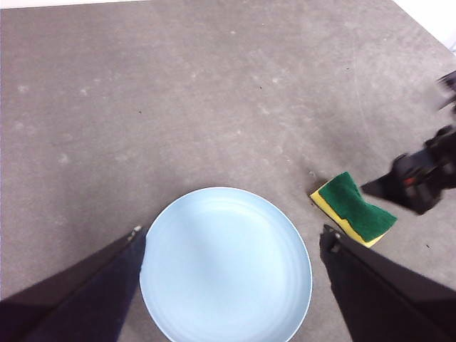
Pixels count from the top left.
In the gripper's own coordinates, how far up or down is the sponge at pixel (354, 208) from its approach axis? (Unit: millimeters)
Down by 137 millimeters.
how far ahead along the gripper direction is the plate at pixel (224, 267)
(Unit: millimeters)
214 millimeters.
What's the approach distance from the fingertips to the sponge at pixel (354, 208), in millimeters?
296 millimeters.
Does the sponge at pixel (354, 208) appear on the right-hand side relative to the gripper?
Yes.
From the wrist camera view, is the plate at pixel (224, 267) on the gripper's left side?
Yes.
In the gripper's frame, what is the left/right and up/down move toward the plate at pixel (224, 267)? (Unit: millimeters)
Left by 11 millimeters and down by 176 millimeters.
